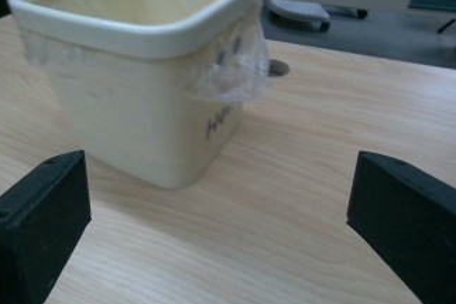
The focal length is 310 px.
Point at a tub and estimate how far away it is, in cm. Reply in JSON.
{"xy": [140, 81], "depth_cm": 19.4}
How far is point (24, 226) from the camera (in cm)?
6.2
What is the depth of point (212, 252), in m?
0.23
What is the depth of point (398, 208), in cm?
7.6
